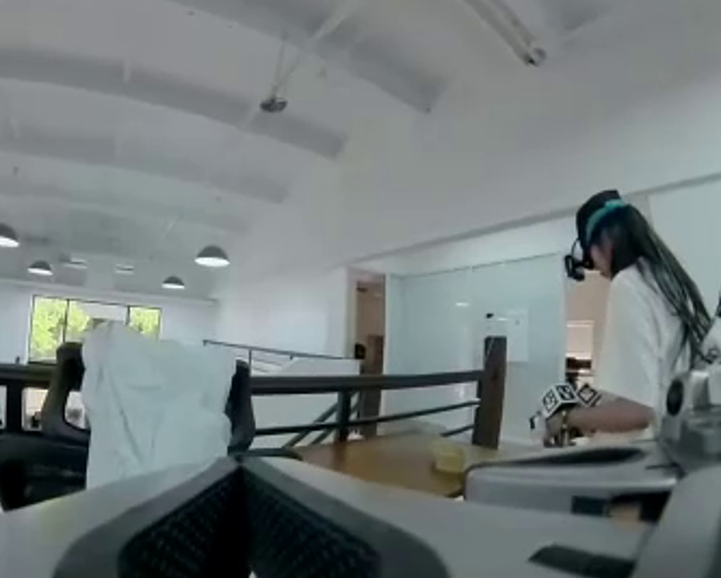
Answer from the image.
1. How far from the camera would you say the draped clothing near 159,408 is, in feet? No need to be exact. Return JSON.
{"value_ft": 1}
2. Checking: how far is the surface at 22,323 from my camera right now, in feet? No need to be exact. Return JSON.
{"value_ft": 13}
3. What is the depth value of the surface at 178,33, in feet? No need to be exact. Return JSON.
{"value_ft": 7}
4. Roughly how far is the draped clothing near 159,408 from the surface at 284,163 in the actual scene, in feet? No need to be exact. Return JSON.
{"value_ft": 15}
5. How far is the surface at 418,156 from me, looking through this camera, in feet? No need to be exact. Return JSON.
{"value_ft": 11}
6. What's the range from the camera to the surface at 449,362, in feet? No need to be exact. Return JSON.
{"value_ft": 16}
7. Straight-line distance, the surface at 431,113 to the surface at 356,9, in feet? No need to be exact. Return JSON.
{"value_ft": 4}
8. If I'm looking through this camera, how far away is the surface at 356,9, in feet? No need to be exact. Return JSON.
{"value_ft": 7}
